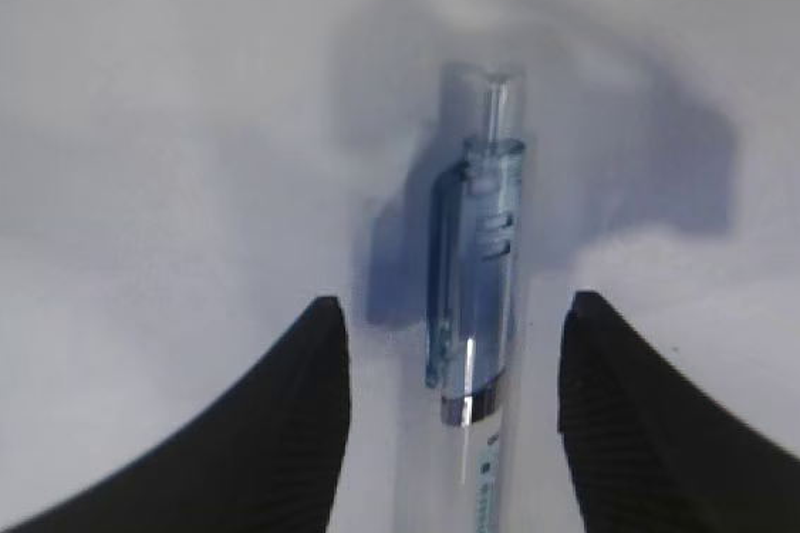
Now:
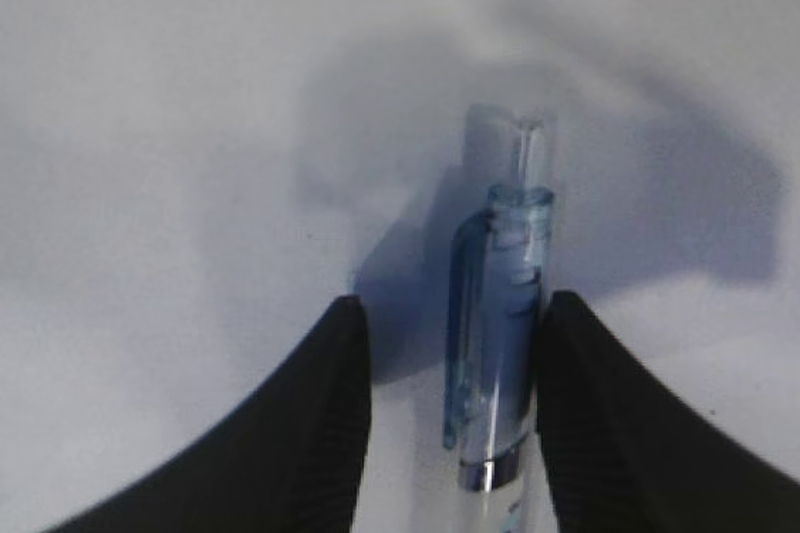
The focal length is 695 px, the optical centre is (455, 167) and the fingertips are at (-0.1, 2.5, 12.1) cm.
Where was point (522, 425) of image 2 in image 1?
[498, 360]
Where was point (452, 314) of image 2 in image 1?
[431, 260]
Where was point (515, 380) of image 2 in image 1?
[490, 318]
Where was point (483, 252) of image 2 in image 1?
[459, 200]
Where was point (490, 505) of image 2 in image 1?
[471, 438]
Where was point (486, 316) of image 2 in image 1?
[463, 259]
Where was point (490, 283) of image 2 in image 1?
[466, 229]
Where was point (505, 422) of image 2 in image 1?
[482, 358]
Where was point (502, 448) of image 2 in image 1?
[480, 383]
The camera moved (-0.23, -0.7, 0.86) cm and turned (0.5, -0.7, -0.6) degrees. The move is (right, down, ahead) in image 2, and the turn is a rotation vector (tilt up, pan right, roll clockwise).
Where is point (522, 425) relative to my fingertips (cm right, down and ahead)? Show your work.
In image 1: (498, 360)
Lens distortion: small
Without the rotation = (498, 360) rotated by (-0.5, 0.7, 0.6) degrees = (505, 367)
Disparity in y = 367 - 425 = -58 px
Pixels from centre = 367 - 167 = 200 px
Depth = (focal length · move down - pixels from centre · move ahead) / disparity = (695 · (-0.7) - 200 · 0.86) / (-58) = (-486.5 - 172) / (-58) = -658.5 / (-58) = 11.4 cm
Right of the camera = (x - centre x) · depth / focal length = (522 - 455) · 11.4 / 695 = 1.1 cm
Down from the camera = (y - centre y) · depth / focal length = (425 - 167) · 11.4 / 695 = 4.2 cm
Offset = (right, down, depth) - fingertips = (1.1, 4.2, 11.4) - (-0.1, 2.5, 12.1) = (1.2, 1.7, -0.7) cm
Between the fingers? maybe
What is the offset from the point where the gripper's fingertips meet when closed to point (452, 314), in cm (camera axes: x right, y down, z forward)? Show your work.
In image 1: (431, 260)
Lens distortion: small
Without the rotation = (431, 260) rotated by (-0.5, 0.7, 0.6) degrees = (438, 266)
Disparity in y = 266 - 314 = -48 px
Pixels from centre = 266 - 167 = 99 px
Depth = (focal length · move down - pixels from centre · move ahead) / disparity = (695 · (-0.7) - 99 · 0.86) / (-48) = (-486.5 - 85.14) / (-48) = -571.64 / (-48) = 11.9 cm
Right of the camera = (x - centre x) · depth / focal length = (452 - 455) · 11.9 / 695 = -0.1 cm
Down from the camera = (y - centre y) · depth / focal length = (314 - 167) · 11.9 / 695 = 2.5 cm
Offset = (right, down, depth) - fingertips = (-0.1, 2.5, 11.9) - (-0.1, 2.5, 12.1) = (0.0, 0.0, -0.2) cm
Between the fingers? yes
